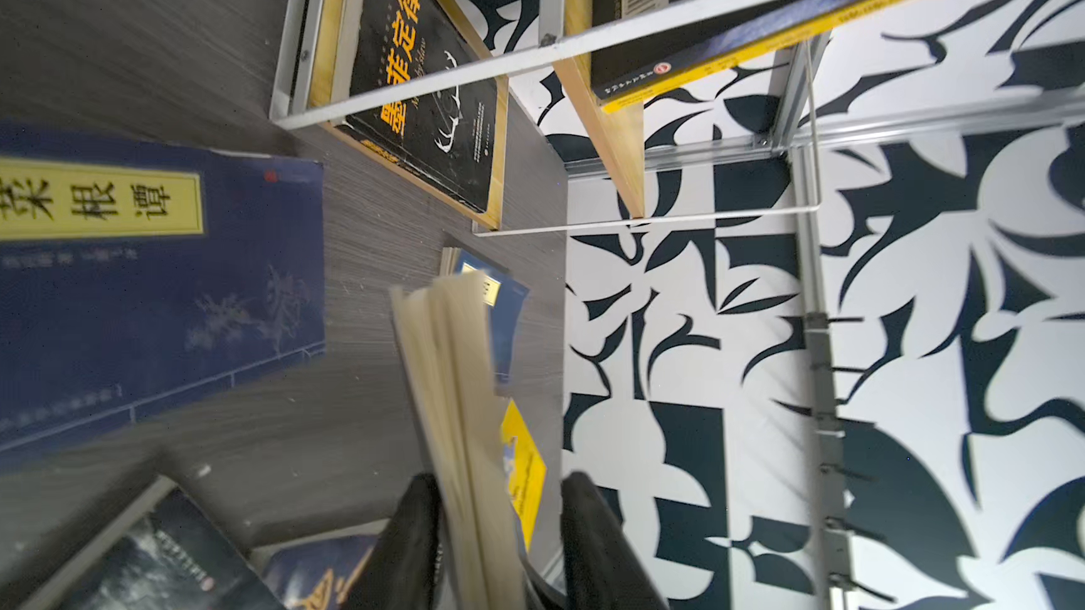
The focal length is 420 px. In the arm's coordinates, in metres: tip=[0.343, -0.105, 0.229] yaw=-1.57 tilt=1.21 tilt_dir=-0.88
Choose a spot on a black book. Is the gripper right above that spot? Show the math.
Black book: at (401, 41)
Going straight down, the gripper lands at: (66, 424)
Gap right in the image ≈ 0.144 m
Gap up in the image ≈ 0.248 m
Image right, in the arm's axes = (cos(yaw), sin(yaw)) = (cos(-1.57), sin(-1.57)) = (0.001, -1.000)
Image up, in the arm's axes = (-sin(yaw), cos(yaw)) = (1.000, 0.001)
Move = gap right × image right + gap up × image up = 0.144 × (0.001, -1.000) + 0.248 × (1.000, 0.001) = (0.248, -0.144) m
Target = tip + move = (0.343, -0.105) + (0.248, -0.144) = (0.591, -0.249) m
Distance to move = √(0.248² + (-0.144)²) = 0.287 m
Lined up (within 0.02 m)? 0.287 ≥ 0.02, so no
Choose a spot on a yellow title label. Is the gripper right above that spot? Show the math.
Yellow title label: at (133, 210)
Going straight down, the gripper lands at: (66, 424)
Gap right in the image ≈ 0.010 m
Gap up in the image ≈ 0.091 m
Image right, in the arm's axes = (cos(yaw), sin(yaw)) = (cos(-1.57), sin(-1.57)) = (0.001, -1.000)
Image up, in the arm's axes = (-sin(yaw), cos(yaw)) = (1.000, 0.001)
Move = gap right × image right + gap up × image up = 0.010 × (0.001, -1.000) + 0.091 × (1.000, 0.001) = (0.091, -0.010) m
Target = tip + move = (0.343, -0.105) + (0.091, -0.010) = (0.434, -0.115) m
Distance to move = √(0.091² + (-0.010)²) = 0.092 m
Lined up (within 0.02 m)? 0.092 ≥ 0.02, so no
